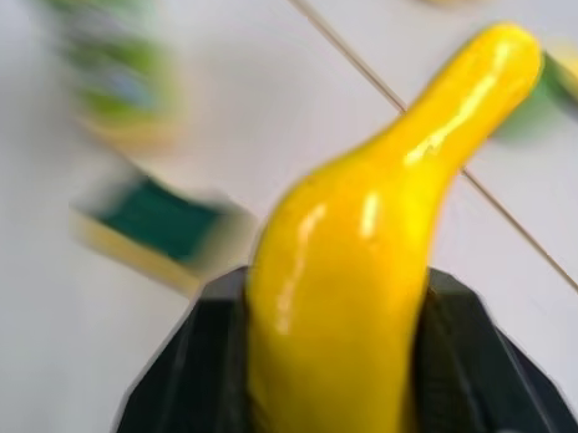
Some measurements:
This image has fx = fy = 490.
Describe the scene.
A shiny yellow object is close to the camera, between two dark gripper fingers. Behind it is a pale surface with a thin dark line across it, a sponge-like block and some blurry green and yellow items.
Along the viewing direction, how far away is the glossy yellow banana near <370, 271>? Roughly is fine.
Approx. 7 centimeters.
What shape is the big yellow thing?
Curved, narrowing to a rounded tip.
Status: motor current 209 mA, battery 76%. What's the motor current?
The motor current is 209 mA.
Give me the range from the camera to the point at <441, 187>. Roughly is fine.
Approx. 8 centimeters.
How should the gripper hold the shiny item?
Firmly, since it may be slippery.
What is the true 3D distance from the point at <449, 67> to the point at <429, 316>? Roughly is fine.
Approx. 5 centimeters.
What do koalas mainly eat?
Eucalyptus leaves.
